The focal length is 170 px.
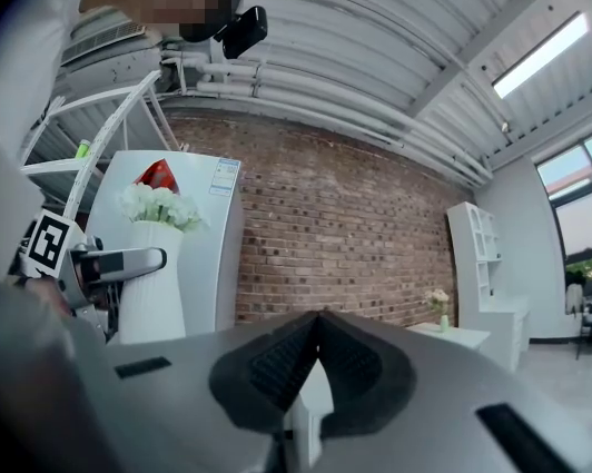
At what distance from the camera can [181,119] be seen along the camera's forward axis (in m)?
1.15

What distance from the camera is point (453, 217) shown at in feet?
4.54

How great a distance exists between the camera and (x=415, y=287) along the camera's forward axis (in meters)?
1.24

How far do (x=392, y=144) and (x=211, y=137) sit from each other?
5.911 ft

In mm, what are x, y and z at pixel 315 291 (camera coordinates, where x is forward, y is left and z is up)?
(1086, -123, -363)

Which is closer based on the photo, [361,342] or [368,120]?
[361,342]

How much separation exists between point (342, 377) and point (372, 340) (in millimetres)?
34

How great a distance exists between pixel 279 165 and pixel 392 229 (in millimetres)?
1092

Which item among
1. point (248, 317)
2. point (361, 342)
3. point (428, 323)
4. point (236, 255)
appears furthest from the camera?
point (428, 323)

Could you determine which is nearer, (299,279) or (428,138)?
(299,279)

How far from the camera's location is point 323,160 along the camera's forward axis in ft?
4.34

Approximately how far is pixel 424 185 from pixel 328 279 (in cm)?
161.6

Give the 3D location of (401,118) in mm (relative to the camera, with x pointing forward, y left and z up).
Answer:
(1109, -912, 1056)

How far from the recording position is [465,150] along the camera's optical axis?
1.53 m

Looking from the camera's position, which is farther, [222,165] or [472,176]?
[472,176]

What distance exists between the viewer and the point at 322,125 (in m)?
1.40

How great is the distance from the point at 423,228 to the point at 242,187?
1.71 metres

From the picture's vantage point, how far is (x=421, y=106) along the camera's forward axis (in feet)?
3.62

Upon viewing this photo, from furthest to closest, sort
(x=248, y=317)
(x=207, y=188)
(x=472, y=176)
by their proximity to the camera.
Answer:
1. (x=472, y=176)
2. (x=248, y=317)
3. (x=207, y=188)

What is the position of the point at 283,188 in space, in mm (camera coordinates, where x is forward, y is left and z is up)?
(1196, 98, 346)

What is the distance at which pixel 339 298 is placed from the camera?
3.624 ft

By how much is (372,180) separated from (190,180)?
1418mm

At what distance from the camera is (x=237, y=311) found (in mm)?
971
